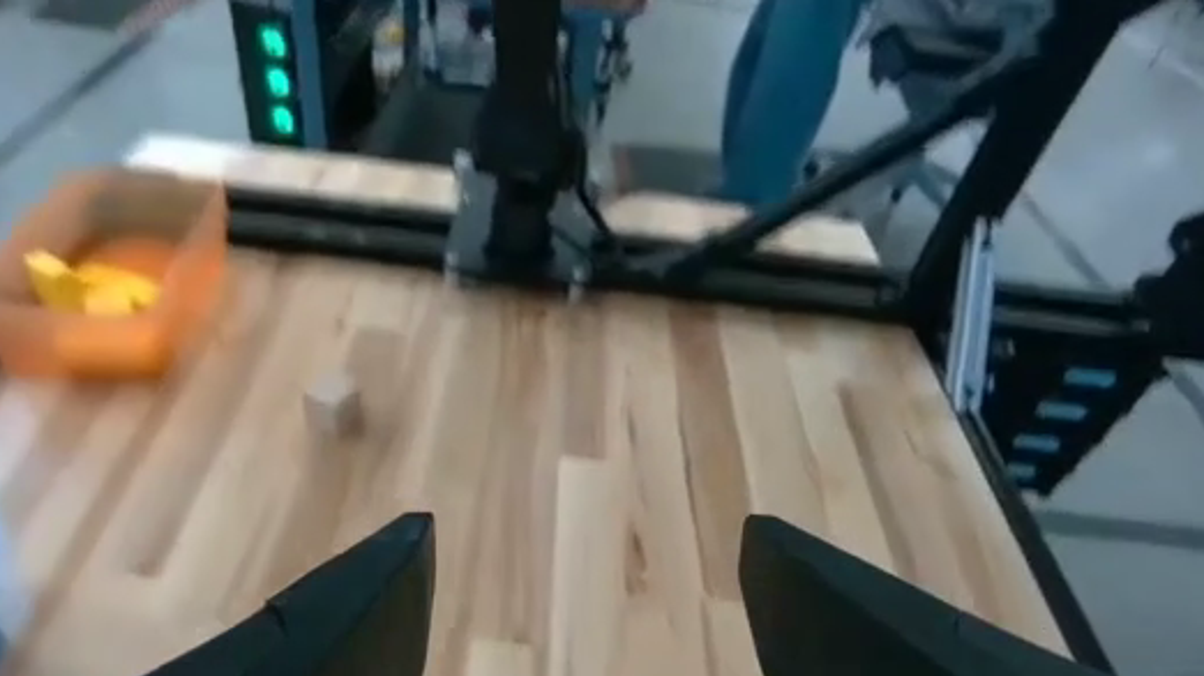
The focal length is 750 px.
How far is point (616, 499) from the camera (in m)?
0.499
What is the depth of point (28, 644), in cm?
38.7
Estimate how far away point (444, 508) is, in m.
0.478
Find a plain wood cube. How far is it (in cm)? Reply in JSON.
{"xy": [335, 404], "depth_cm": 49.3}
